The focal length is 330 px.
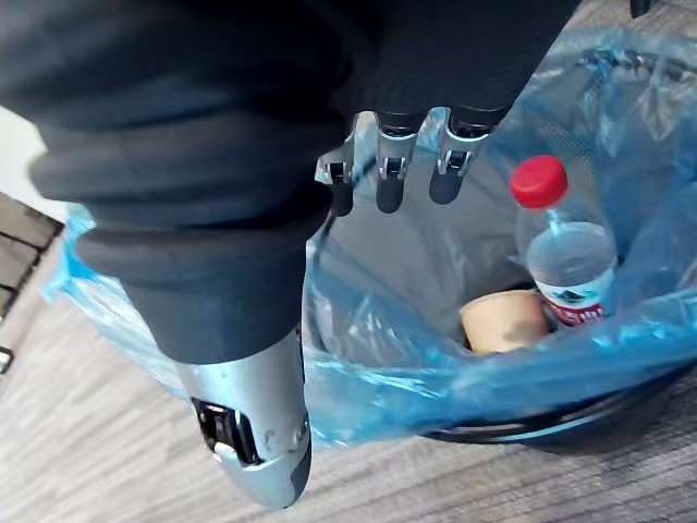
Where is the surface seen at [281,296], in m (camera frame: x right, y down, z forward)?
(-0.012, 0.005, 0.067)

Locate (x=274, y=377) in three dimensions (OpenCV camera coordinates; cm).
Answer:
(-1.5, 2.4, 7.6)

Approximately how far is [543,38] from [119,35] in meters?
0.079

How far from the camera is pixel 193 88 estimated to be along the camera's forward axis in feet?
0.135

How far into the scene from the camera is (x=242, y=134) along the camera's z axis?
0.044 meters

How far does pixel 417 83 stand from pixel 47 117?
2.73 inches

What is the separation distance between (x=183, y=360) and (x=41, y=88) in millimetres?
51

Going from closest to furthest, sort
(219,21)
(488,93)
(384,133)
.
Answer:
(219,21) → (488,93) → (384,133)

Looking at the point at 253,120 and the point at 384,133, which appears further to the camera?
the point at 384,133

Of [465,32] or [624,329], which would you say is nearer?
[465,32]

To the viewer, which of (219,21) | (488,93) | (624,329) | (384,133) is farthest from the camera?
(384,133)

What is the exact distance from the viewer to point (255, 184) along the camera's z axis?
0.048m

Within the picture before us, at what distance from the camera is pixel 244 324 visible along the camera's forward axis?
0.066m

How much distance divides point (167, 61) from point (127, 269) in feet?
0.107

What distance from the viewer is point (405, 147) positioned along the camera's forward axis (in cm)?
16.9

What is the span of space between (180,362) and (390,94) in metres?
0.077

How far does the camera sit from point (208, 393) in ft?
0.239

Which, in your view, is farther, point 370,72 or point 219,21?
point 370,72

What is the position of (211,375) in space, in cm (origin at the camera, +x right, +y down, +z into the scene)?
(-2.7, 2.2, 7.1)

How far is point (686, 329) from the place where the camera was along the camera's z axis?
11.2 centimetres

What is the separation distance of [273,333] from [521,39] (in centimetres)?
8.1

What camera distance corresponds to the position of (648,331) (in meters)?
0.119

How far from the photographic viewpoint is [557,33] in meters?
0.072
